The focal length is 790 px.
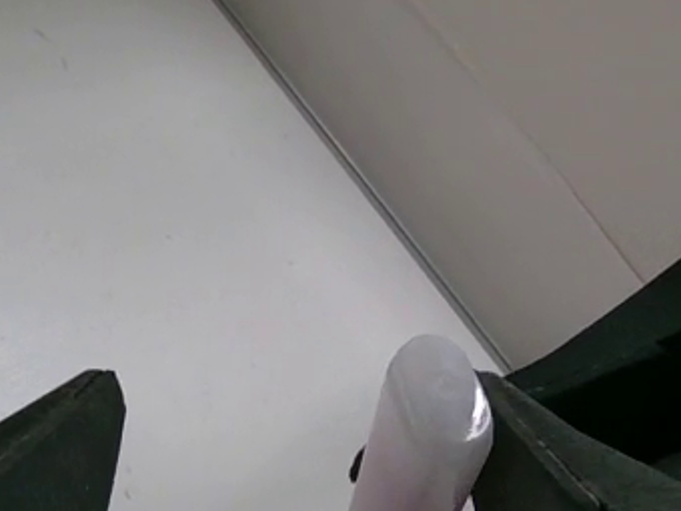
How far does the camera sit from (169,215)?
628mm

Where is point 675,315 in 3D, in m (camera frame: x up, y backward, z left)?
(-0.013, -0.164, -0.070)

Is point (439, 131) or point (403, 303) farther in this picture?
point (439, 131)

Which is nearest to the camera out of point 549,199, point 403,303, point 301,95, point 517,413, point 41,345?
point 517,413

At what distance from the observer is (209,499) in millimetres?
497

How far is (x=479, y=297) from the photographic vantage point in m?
0.897

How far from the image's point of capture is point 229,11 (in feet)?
2.939

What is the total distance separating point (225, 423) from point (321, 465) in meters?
0.085

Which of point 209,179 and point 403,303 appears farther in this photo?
point 403,303

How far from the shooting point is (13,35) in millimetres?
630

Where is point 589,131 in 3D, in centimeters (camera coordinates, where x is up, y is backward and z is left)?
(12.3, -79.6, -24.9)

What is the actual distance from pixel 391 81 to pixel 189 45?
0.749 feet

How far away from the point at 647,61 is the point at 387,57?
10.68 inches

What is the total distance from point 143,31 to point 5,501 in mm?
719

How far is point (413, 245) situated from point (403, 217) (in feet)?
0.187

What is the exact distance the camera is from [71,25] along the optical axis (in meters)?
0.686

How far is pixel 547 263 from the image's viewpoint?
2.800ft

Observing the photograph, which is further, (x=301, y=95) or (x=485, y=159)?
(x=301, y=95)

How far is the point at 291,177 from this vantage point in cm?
77.6

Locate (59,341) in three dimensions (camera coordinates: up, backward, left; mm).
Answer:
(-55, -491, 179)

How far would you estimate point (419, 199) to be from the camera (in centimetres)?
90.1

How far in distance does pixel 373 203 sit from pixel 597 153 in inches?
9.22

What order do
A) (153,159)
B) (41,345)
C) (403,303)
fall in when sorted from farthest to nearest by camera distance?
1. (403,303)
2. (153,159)
3. (41,345)
